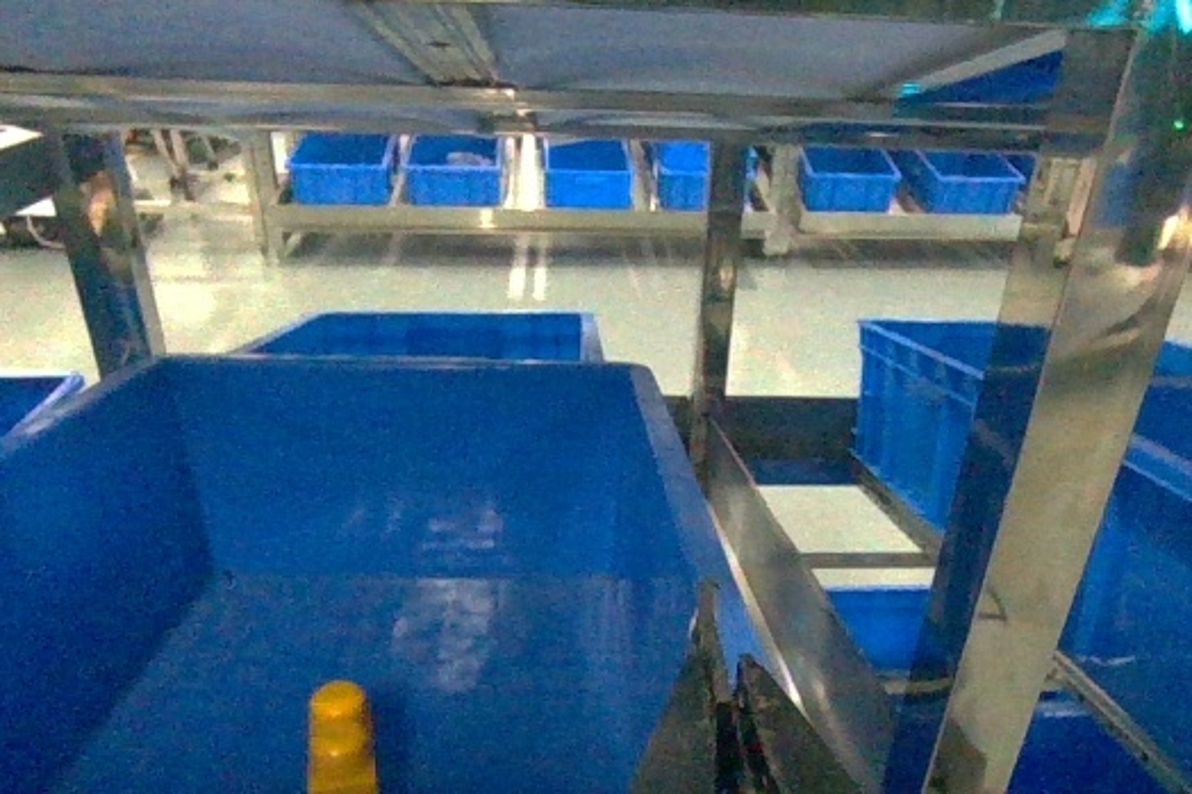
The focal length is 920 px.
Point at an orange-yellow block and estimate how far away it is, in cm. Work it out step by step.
Location: (340, 749)
Edge pixels: (310, 748), (371, 748)
Size in the image = 371 − 310 = 61 px
Actual size ≈ 2.8 cm
Distance from the camera = focal length × actual size / size in the image = 920 × 2.8 / 61 = 42.2 cm
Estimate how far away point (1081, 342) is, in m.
0.284
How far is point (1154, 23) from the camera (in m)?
0.241
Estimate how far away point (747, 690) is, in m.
0.094
